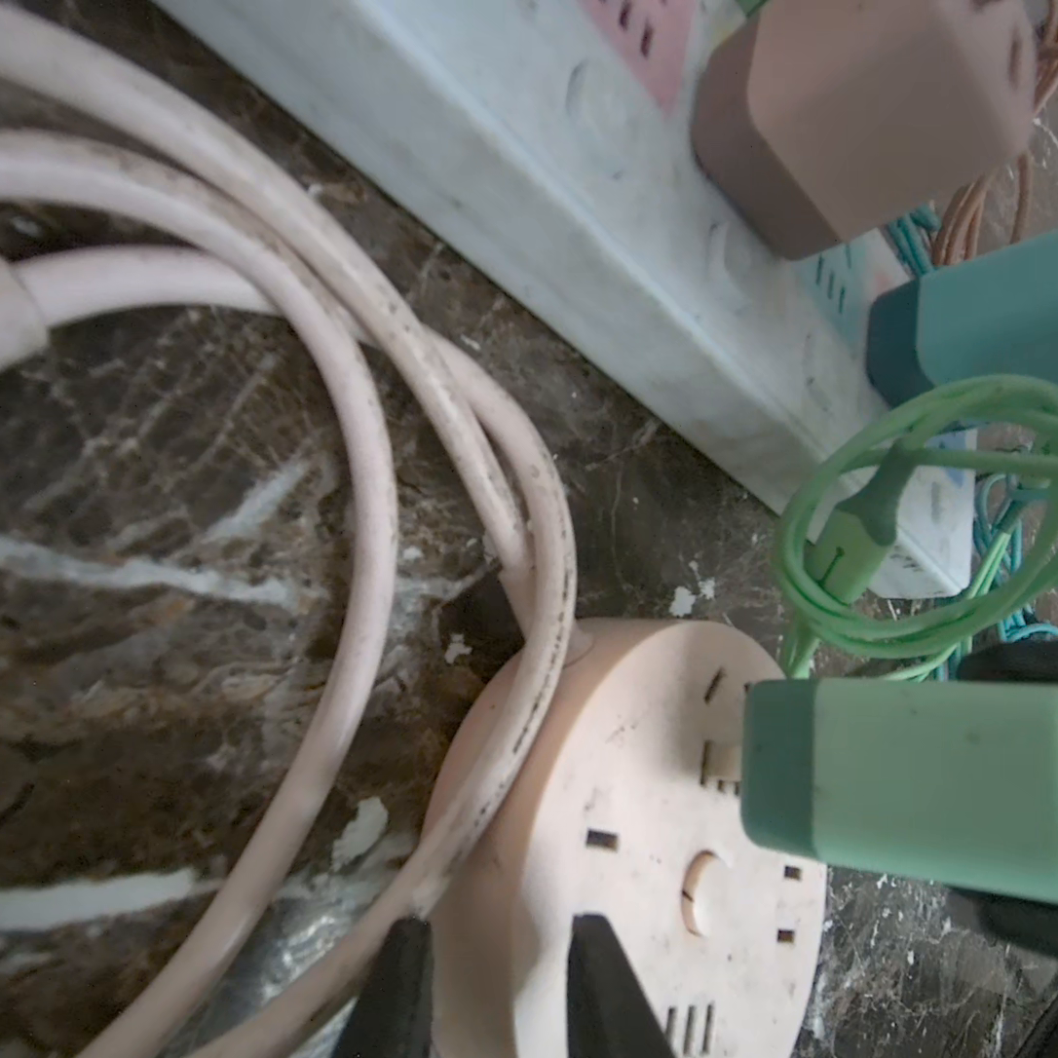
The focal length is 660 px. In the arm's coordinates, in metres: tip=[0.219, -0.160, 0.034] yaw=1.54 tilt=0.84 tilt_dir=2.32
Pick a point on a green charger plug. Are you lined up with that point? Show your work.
Green charger plug: at (916, 786)
Where the gripper would land, going straight down: (476, 954)
Error right in the image ≈ 0.042 m
Error up in the image ≈ 0.024 m
Image right, in the arm's axes = (cos(yaw), sin(yaw)) = (cos(1.54), sin(1.54)) = (0.031, 1.000)
Image up, in the arm's axes = (-sin(yaw), cos(yaw)) = (-1.000, 0.031)
Move = error right × image right + error up × image up = 0.042 × (0.031, 1.000) + 0.024 × (-1.000, 0.031) = (-0.023, 0.043) m
New position = tip + move = (0.219, -0.160) + (-0.023, 0.043) = (0.196, -0.117) m
Distance to move = √((-0.023)² + 0.043²) = 0.049 m
Lined up (within 0.02 m)? 0.049 ≥ 0.02, so no
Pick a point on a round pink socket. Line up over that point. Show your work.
Round pink socket: at (633, 888)
Where the gripper would land, going straight down: (476, 954)
Error right in the image ≈ 0.032 m
Error up in the image ≈ 0.003 m
Image right, in the arm's axes = (cos(yaw), sin(yaw)) = (cos(1.54), sin(1.54)) = (0.031, 1.000)
Image up, in the arm's axes = (-sin(yaw), cos(yaw)) = (-1.000, 0.031)
Move = error right × image right + error up × image up = 0.032 × (0.031, 1.000) + 0.003 × (-1.000, 0.031) = (-0.002, 0.032) m
New position = tip + move = (0.219, -0.160) + (-0.002, 0.032) = (0.217, -0.128) m
Distance to move = √((-0.002)² + 0.032²) = 0.032 m
Lined up already (within 0.02 m)? 0.032 ≥ 0.02, so no
